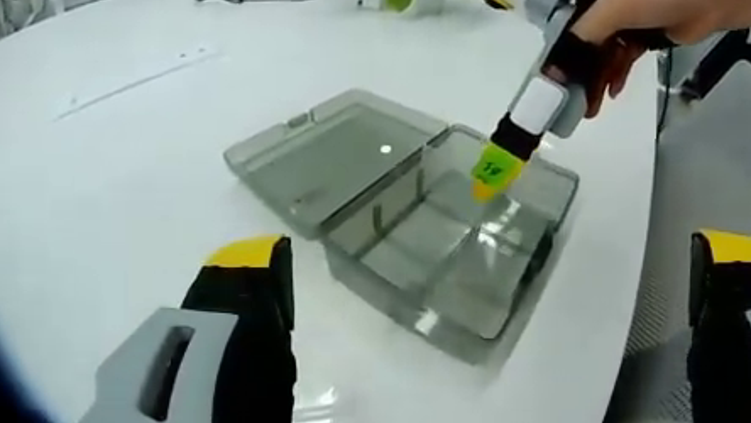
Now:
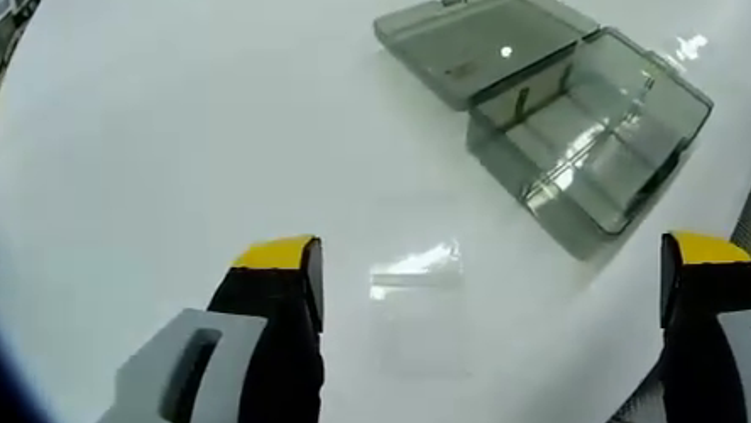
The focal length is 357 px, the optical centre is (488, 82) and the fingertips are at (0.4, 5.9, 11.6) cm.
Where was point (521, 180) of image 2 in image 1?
[390, 300]
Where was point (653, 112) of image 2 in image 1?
[518, 199]
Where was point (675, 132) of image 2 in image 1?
[544, 215]
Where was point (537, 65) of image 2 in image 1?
[384, 179]
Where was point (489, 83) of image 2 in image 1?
[338, 207]
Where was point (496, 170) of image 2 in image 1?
[364, 293]
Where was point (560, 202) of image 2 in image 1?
[438, 312]
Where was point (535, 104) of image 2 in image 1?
[393, 217]
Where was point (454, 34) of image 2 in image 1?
[304, 157]
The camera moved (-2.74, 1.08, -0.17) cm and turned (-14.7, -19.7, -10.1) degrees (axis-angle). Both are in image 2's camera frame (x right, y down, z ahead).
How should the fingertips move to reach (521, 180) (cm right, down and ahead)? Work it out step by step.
In image 1: (390, 300)
Lens distortion: too large to triangulate
Estimated depth ~ 19.5 cm
Right of the camera ~ 1.9 cm
Down from the camera ~ 5.5 cm
Offset = (right, down, depth) - fingertips = (1.9, 5.5, 19.5) - (0.4, 5.9, 11.6) = (1.5, -0.4, 7.9) cm
Between the fingers? no
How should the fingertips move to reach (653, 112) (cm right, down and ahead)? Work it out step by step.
In image 1: (518, 199)
Lens distortion: too large to triangulate
Estimated depth ~ 28.1 cm
Right of the camera ~ 14.2 cm
Down from the camera ~ 2.5 cm
Offset = (right, down, depth) - fingertips = (14.2, 2.5, 28.1) - (0.4, 5.9, 11.6) = (13.8, -3.4, 16.5) cm
Between the fingers? no
